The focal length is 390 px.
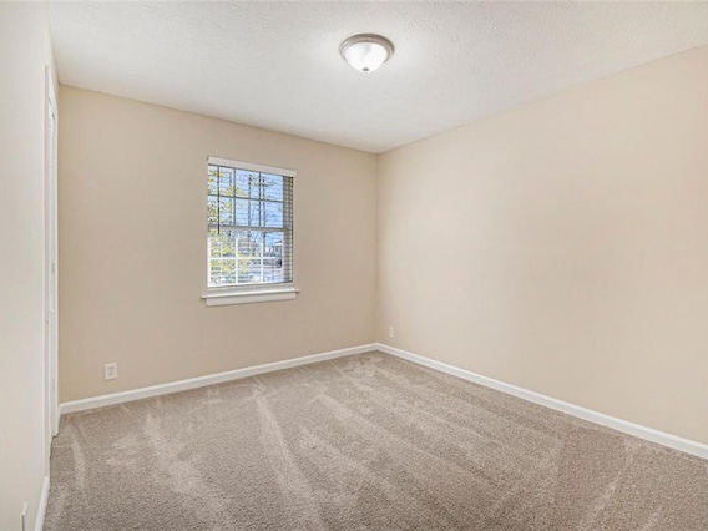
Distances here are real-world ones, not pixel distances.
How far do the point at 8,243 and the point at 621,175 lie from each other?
11.0 feet

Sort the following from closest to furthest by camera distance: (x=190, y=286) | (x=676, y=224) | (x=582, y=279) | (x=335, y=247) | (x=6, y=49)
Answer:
(x=6, y=49), (x=676, y=224), (x=582, y=279), (x=190, y=286), (x=335, y=247)

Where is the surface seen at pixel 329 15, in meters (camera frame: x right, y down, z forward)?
(-0.13, -1.35, 2.09)

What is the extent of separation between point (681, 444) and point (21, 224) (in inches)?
145

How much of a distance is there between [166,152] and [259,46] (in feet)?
4.82

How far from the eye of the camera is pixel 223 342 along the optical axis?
3.70 metres

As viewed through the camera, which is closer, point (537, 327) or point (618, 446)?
point (618, 446)

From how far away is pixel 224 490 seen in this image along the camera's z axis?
6.65 ft

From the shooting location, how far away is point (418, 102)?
3.24 metres

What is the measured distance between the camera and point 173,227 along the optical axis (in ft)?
11.1

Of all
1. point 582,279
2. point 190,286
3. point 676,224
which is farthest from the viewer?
point 190,286

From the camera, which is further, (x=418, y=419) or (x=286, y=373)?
(x=286, y=373)

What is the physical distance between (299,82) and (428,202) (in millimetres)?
1899

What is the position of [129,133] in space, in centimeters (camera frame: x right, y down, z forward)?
(-184, -108, 317)

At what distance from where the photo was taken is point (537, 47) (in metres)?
2.37

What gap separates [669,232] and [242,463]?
3042 millimetres

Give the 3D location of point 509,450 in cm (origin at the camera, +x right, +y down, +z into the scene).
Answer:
(98, 117, 242)

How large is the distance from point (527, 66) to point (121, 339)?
3692 mm

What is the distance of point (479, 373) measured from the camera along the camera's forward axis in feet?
12.0

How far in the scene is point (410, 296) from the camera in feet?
14.5

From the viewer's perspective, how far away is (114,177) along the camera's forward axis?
3.11 metres

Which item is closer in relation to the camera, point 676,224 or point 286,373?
point 676,224

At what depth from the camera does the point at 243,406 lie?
3.10 meters
